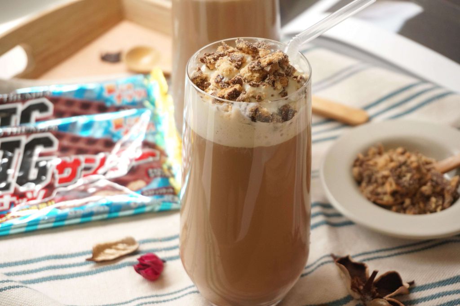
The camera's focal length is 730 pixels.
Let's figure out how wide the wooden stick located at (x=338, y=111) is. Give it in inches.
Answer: Approx. 0.5 inches
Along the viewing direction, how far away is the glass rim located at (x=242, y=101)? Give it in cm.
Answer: Approx. 32.5 centimeters
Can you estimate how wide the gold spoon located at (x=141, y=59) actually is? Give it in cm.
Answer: Approx. 2.8 centimeters
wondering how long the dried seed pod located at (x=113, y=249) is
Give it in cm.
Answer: Approx. 3.1 centimeters
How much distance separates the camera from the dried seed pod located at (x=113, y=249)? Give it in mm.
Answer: Approx. 417 millimeters
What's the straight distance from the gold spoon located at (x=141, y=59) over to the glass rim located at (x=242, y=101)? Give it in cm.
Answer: Approx. 26.3 centimeters
